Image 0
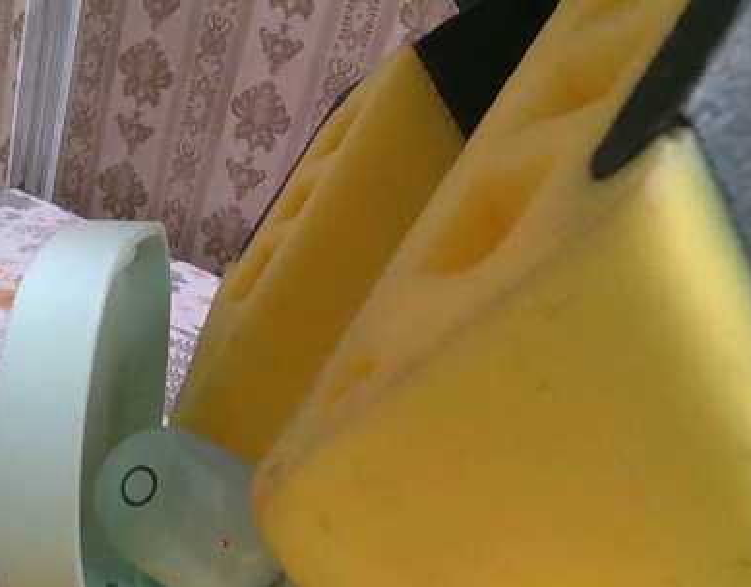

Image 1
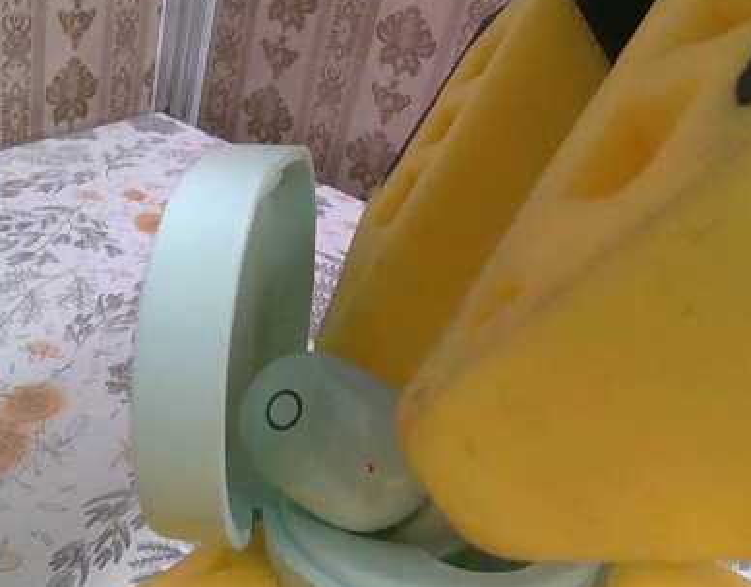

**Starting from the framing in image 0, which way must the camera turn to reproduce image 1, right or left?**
Left

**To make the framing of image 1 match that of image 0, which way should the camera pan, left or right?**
Right

